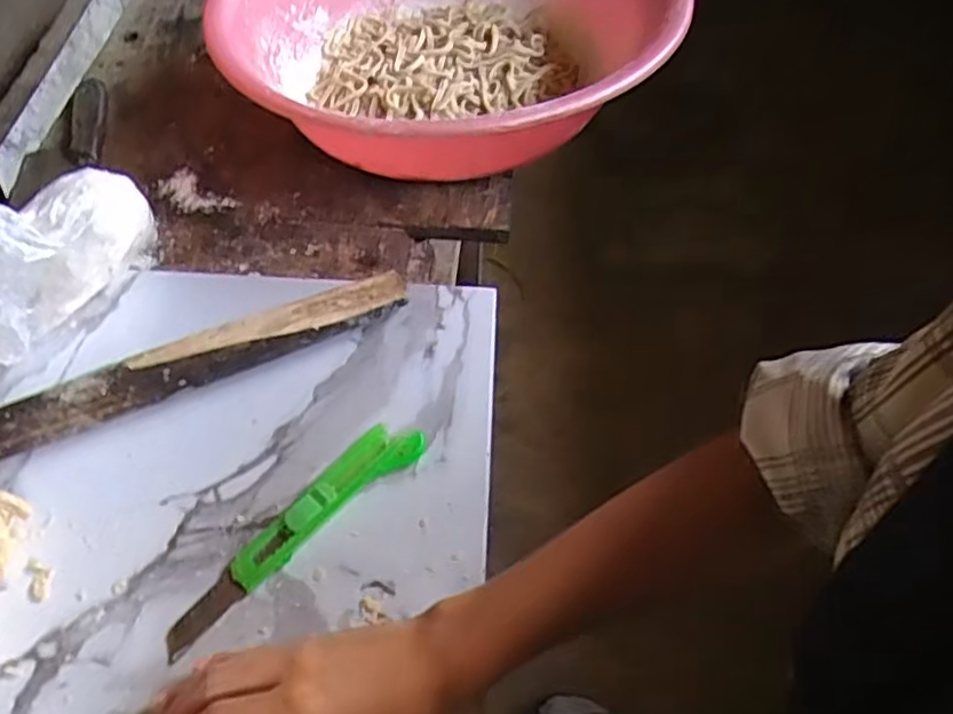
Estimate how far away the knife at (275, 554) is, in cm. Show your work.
Opposite edges: (165, 639), (420, 430)
Real size across the view ≈ 20.4 cm
Size in the image = sqrt((420 - 165)^2 + (639 - 430)^2) = 330 px
Focal length ≈ 750 px
Distance = focal length * real size / size in the image = 750 * 20.4 / 330 = 46.4 cm
